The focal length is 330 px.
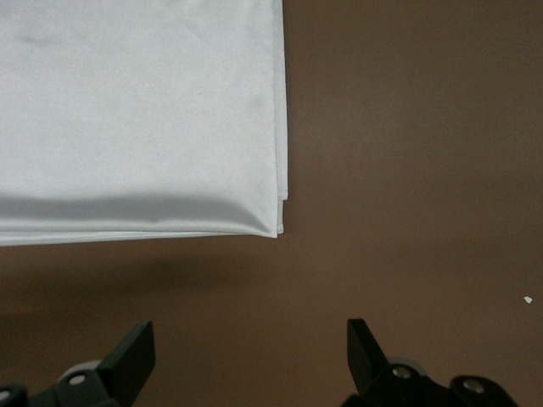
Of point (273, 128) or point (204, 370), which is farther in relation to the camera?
point (204, 370)

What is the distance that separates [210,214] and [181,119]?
0.348ft

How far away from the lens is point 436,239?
0.387m

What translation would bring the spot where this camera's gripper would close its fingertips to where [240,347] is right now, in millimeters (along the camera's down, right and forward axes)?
(109, -28, 223)

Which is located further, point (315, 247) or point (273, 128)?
point (315, 247)

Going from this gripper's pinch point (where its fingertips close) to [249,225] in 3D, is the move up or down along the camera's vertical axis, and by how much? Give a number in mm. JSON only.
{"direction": "up", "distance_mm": 37}

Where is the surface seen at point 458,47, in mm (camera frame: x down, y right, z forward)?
(-175, 206, 362)

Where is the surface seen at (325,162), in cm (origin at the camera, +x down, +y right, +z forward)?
(-4.8, 5.8, 36.8)

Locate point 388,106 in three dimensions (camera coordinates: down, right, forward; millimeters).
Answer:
(-110, 128, 365)

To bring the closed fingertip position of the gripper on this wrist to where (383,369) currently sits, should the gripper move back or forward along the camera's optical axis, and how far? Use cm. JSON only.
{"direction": "back", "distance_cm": 5.3}

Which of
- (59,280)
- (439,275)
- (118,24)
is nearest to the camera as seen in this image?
(118,24)

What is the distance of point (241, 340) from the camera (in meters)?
0.385

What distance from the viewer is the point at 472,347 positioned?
1.331 feet

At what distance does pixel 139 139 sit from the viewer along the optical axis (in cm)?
35.0

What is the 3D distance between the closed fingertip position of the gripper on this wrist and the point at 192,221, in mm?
213

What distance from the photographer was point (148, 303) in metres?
0.373

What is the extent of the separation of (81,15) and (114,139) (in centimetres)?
12.9

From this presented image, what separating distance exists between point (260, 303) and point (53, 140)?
28.7 centimetres

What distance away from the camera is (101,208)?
352 millimetres

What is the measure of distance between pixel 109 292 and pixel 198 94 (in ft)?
0.793

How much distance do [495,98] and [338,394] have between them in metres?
0.396

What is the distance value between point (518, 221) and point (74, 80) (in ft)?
1.732

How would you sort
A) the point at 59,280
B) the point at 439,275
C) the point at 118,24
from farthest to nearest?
the point at 439,275 > the point at 59,280 > the point at 118,24

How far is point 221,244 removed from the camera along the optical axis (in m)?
0.371

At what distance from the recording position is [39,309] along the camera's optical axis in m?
0.366

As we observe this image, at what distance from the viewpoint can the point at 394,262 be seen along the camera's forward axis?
0.387 meters
